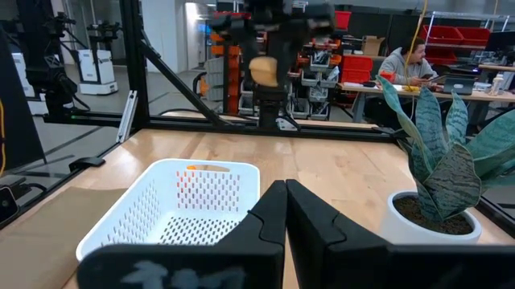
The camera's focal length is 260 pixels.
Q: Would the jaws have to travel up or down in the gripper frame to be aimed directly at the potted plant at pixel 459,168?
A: Down
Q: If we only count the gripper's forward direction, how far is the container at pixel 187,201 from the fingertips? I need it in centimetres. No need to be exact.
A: About 23 centimetres
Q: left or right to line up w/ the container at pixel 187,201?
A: Left
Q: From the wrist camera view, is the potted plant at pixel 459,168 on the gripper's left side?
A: No
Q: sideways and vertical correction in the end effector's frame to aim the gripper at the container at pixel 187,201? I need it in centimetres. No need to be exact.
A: Left 11 centimetres, down 15 centimetres
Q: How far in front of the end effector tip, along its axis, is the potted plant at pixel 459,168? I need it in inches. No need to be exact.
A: About 4 inches
